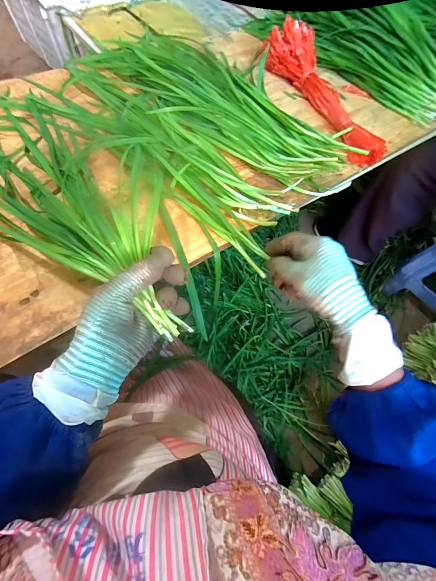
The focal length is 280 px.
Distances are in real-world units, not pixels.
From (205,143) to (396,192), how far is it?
2.409 ft

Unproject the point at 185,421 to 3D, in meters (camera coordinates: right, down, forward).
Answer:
(-0.046, 0.187, 0.402)

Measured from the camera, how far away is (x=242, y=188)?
39.2 cm

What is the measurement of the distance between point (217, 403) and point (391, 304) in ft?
3.23

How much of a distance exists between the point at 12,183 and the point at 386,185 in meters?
0.96

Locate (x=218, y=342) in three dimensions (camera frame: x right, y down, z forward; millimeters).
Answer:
(2, 168, 903)

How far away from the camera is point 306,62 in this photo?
52.9 cm

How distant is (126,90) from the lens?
49.9cm

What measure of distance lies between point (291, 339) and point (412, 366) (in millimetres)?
390

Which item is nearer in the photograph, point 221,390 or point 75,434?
point 75,434

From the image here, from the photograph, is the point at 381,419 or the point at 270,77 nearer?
the point at 381,419

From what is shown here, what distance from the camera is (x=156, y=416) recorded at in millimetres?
409

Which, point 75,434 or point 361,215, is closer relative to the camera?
point 75,434

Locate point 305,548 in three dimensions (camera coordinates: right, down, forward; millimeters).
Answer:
(61, 180, 197)

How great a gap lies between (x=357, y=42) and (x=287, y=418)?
93.7 centimetres

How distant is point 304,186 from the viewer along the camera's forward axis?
447mm

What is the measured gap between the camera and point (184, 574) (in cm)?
17.1

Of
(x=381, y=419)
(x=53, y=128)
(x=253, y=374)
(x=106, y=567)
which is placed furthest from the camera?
(x=253, y=374)

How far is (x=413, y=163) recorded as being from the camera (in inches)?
31.25

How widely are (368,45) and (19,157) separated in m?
0.67

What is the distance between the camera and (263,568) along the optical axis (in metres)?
0.18

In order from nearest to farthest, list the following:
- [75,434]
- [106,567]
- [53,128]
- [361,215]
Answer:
[106,567] → [75,434] → [53,128] → [361,215]

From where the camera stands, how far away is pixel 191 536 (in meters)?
0.19
